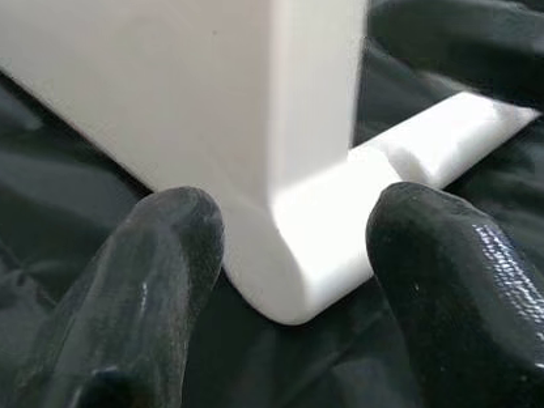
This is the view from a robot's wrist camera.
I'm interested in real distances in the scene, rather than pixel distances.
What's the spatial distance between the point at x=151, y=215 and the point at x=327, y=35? The distance is about 8.2 cm.
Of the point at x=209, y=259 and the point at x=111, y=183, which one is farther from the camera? The farther one is the point at x=111, y=183.
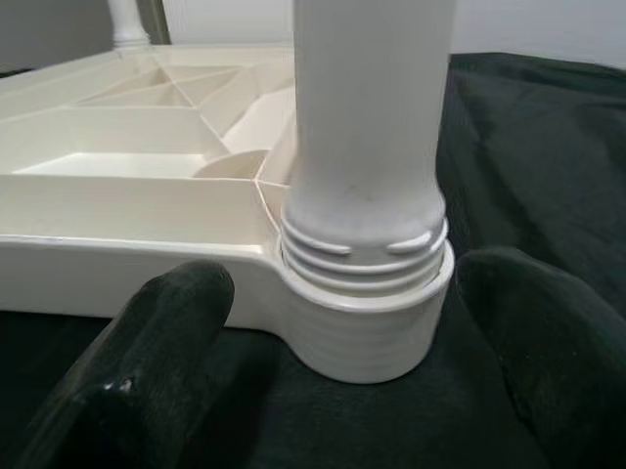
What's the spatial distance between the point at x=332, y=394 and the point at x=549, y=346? The distance is about 7.3 cm.
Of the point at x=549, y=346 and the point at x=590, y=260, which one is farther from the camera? The farther one is the point at x=590, y=260.
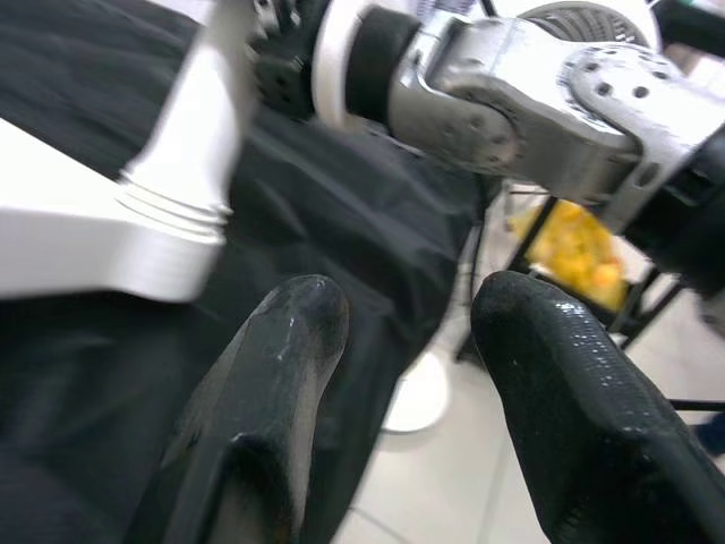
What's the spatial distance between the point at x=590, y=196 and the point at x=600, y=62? The distance is about 5.0 cm.
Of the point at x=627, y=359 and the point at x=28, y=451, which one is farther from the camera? The farther one is the point at x=28, y=451.
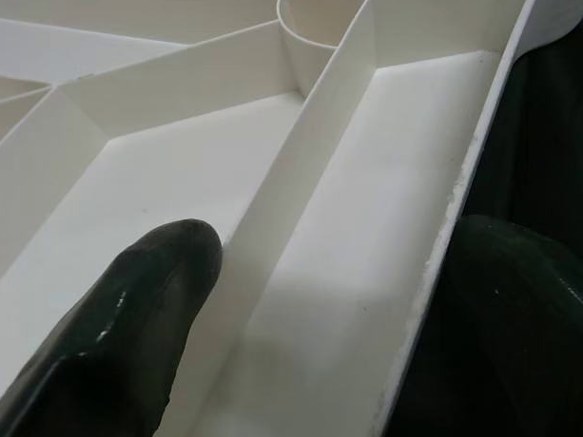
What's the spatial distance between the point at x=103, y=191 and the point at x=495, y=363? The distance is about 17.2 cm.
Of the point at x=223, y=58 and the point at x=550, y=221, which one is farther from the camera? The farther one is the point at x=223, y=58.
